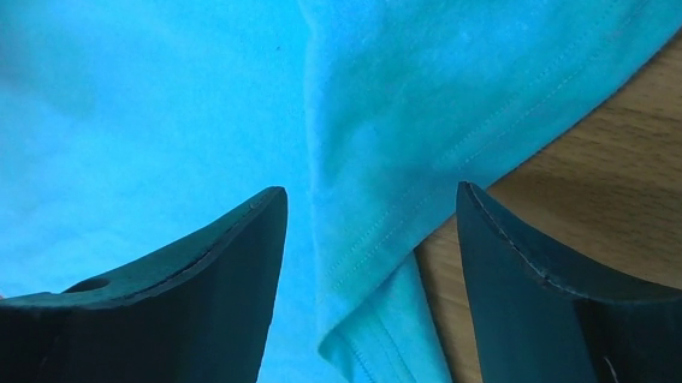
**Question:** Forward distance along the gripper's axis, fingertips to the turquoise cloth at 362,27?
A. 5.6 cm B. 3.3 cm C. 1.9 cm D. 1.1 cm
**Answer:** A.

